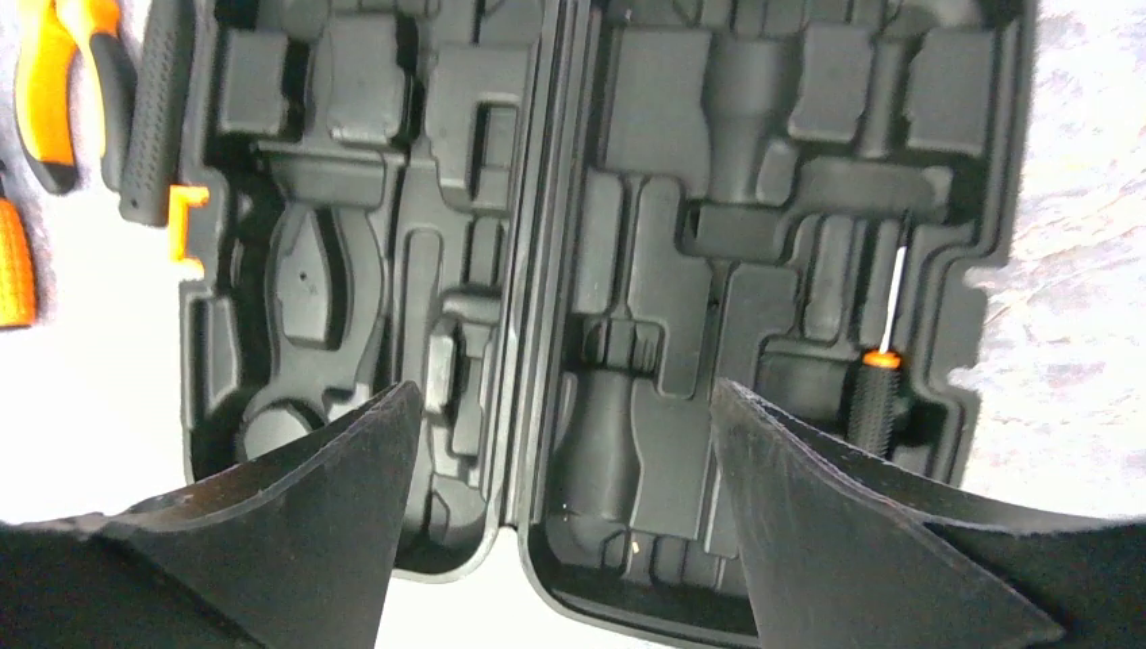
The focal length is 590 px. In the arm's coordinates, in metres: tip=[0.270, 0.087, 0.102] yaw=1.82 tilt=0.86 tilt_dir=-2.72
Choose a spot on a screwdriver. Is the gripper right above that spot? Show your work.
Screwdriver: pixel (877, 377)
Spot straight below the gripper: (609, 361)
Gap right in the image ≈ 0.094 m
Gap up in the image ≈ -0.002 m
Image right, in the arm's axes = (cos(yaw), sin(yaw)) = (cos(1.82), sin(1.82)) = (-0.247, 0.969)
Image up, in the arm's axes = (-sin(yaw), cos(yaw)) = (-0.969, -0.247)
Move = gap right × image right + gap up × image up = 0.094 × (-0.247, 0.969) + (-0.002) × (-0.969, -0.247) = (-0.021, 0.092) m
Goal = tip + move = (0.270, 0.087) + (-0.021, 0.092) = (0.249, 0.179) m
Distance to move = √((-0.021)² + 0.092²) = 0.094 m
Lined up (within 0.02 m)? 0.094 ≥ 0.02, so no
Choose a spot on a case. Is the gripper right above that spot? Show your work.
Case: pixel (562, 210)
Spot straight below the gripper: (609, 361)
Gap right in the image ≈ -0.013 m
Gap up in the image ≈ 0.057 m
Image right, in the arm's axes = (cos(yaw), sin(yaw)) = (cos(1.82), sin(1.82)) = (-0.247, 0.969)
Image up, in the arm's axes = (-sin(yaw), cos(yaw)) = (-0.969, -0.247)
Move = gap right × image right + gap up × image up = -0.013 × (-0.247, 0.969) + 0.057 × (-0.969, -0.247) = (-0.052, -0.027) m
Goal = tip + move = (0.270, 0.087) + (-0.052, -0.027) = (0.218, 0.060) m
Distance to move = √((-0.052)² + (-0.027)²) = 0.059 m
Lined up (within 0.02 m)? 0.059 ≥ 0.02, so no
